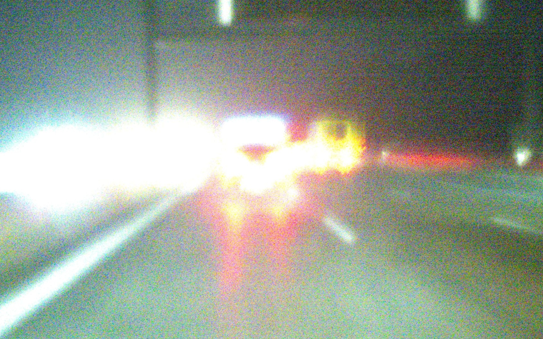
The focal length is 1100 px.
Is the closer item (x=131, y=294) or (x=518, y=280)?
(x=131, y=294)

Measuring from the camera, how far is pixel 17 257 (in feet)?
46.2

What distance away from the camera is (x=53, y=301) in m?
10.7

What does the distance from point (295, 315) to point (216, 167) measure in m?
20.4

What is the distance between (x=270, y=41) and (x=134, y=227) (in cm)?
3488

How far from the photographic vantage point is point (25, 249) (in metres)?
15.0

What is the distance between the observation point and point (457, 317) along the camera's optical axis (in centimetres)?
1008

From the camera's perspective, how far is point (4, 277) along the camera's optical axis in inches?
495

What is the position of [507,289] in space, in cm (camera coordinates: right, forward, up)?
(254, 1195, -129)

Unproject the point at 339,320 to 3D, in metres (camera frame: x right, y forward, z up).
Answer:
(0.60, 9.85, -1.33)

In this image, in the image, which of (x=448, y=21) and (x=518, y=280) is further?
(x=448, y=21)

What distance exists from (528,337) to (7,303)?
4.67 metres

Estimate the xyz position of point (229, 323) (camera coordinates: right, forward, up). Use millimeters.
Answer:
(-363, 9457, -1308)

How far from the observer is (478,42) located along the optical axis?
54.4m

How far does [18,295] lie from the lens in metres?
11.0

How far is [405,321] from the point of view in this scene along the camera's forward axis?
9789 mm

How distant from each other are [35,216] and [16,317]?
6.91m

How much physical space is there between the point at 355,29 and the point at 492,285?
43.0 metres

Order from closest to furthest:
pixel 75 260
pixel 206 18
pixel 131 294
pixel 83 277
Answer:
pixel 131 294
pixel 83 277
pixel 75 260
pixel 206 18

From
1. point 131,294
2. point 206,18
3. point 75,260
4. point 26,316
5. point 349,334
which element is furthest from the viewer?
point 206,18

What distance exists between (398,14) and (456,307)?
148ft

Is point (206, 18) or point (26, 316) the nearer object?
point (26, 316)

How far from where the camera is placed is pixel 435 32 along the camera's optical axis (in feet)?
179
